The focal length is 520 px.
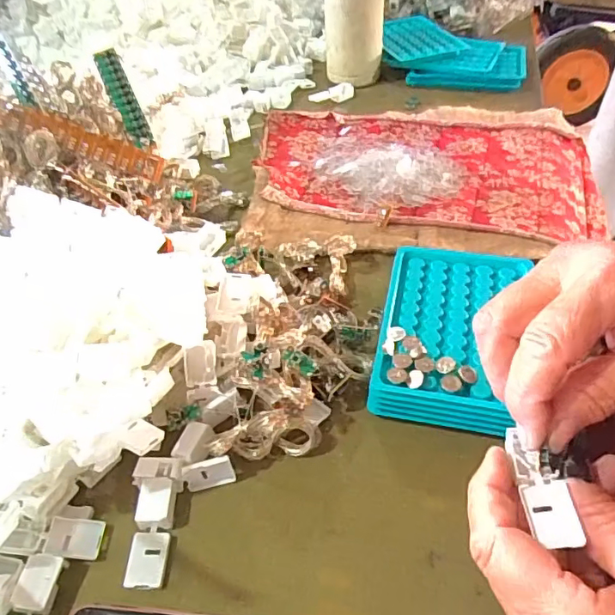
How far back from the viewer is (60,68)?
0.475 metres

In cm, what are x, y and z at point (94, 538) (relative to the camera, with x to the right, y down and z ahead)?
(-11.5, 12.4, 28.1)

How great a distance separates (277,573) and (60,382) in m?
0.152

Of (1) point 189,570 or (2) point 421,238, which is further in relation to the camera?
(2) point 421,238

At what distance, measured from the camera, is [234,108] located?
601 mm

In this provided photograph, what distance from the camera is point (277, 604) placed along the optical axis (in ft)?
0.840

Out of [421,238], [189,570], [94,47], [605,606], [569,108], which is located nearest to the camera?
[605,606]

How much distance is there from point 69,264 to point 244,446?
161mm

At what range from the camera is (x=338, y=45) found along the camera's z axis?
23.96 inches

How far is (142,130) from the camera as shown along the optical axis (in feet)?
1.469

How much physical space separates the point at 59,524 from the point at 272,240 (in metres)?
0.253

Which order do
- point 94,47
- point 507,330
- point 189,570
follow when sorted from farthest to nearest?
point 94,47, point 189,570, point 507,330

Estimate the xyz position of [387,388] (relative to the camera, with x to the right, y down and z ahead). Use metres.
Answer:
(0.047, 0.047, 0.306)

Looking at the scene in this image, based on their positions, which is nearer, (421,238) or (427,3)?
(421,238)

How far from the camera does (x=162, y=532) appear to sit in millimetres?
279

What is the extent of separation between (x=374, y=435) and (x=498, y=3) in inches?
24.37

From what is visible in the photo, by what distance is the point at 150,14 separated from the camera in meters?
0.667

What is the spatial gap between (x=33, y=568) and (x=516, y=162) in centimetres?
48.6

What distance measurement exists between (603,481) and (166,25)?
68.5cm

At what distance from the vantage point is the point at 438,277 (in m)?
0.370

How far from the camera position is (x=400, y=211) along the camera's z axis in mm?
444

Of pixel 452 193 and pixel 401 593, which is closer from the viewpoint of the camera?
pixel 401 593

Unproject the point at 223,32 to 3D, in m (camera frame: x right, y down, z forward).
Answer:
(-0.108, -0.356, 0.675)
